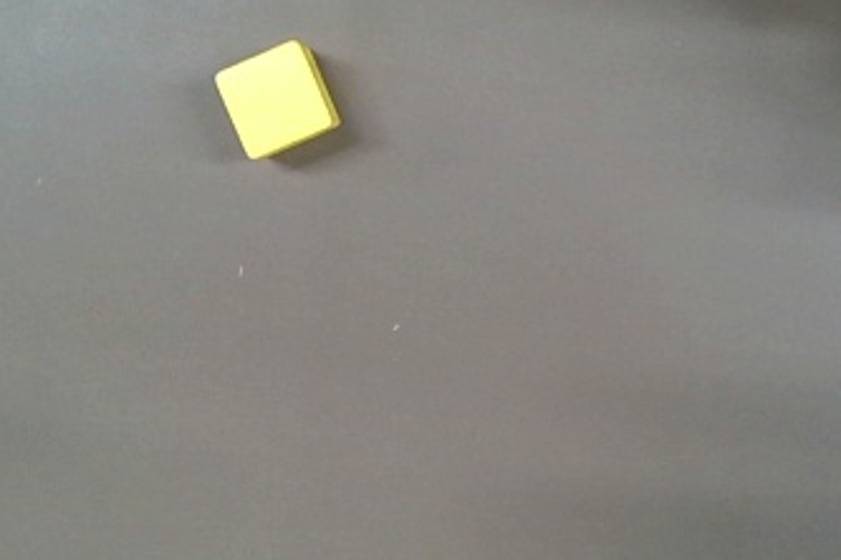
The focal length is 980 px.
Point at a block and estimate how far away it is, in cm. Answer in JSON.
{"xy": [281, 107], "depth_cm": 51.7}
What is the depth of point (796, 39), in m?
0.553
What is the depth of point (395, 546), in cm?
60.1
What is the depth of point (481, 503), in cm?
59.6
